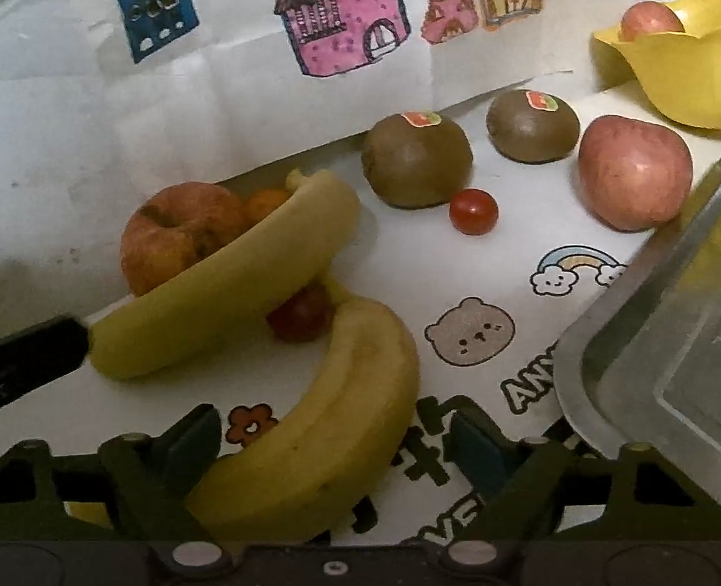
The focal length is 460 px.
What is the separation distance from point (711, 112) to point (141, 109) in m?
0.397

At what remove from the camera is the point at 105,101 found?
18.7cm

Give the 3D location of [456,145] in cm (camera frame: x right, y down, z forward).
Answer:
(5.4, -8.1, 24.8)

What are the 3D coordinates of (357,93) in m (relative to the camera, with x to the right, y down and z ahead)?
(-0.001, -0.113, 0.252)

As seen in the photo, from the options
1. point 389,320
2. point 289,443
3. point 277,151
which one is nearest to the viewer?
point 289,443

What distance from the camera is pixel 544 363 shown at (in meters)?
0.180

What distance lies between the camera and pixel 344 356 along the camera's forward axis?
156 millimetres

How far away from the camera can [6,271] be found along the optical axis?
0.644ft

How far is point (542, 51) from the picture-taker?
32.4 cm

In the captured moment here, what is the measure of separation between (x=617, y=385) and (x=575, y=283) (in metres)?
0.061

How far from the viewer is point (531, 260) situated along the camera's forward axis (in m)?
0.225

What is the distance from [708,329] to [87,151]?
0.309 meters

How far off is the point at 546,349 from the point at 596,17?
0.351 m

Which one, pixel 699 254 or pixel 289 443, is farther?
pixel 699 254

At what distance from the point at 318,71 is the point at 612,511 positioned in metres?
0.240

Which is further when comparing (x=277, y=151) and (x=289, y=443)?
(x=277, y=151)

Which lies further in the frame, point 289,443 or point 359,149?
point 359,149

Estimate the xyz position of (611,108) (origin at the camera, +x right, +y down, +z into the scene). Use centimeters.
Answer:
(22.4, -16.4, 35.2)

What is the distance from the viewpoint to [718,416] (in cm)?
14.6

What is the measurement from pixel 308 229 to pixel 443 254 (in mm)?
82

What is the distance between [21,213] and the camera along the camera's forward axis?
0.188 m

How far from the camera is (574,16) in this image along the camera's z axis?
0.324 meters

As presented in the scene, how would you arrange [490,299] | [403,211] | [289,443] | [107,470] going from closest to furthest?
[107,470], [289,443], [490,299], [403,211]
